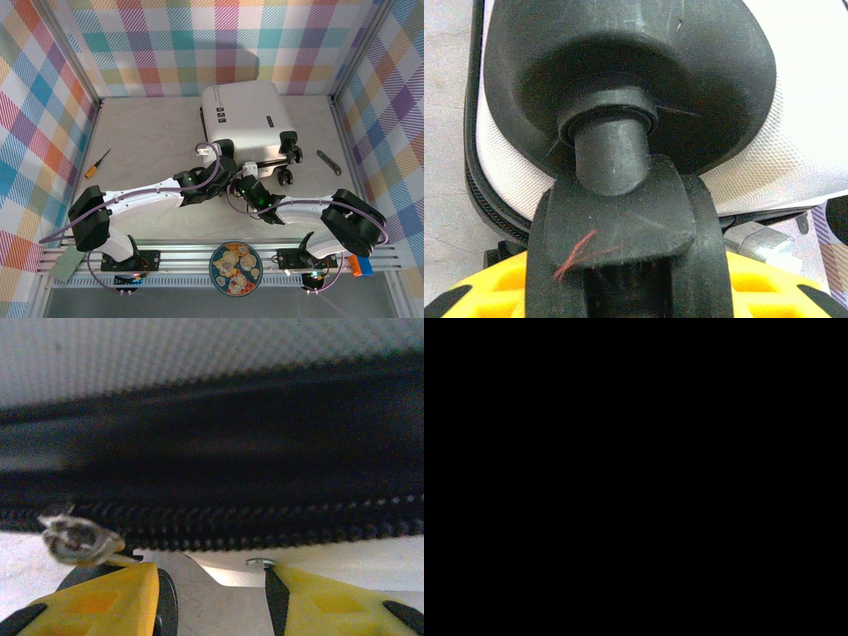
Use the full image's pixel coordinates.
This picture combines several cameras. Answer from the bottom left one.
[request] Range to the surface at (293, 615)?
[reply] 2.5 inches
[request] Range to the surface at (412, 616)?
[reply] 2.3 inches
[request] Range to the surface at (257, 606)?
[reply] 5.7 inches
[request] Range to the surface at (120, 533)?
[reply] 2.6 inches
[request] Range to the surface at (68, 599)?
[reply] 2.6 inches
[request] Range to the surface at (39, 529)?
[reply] 2.6 inches
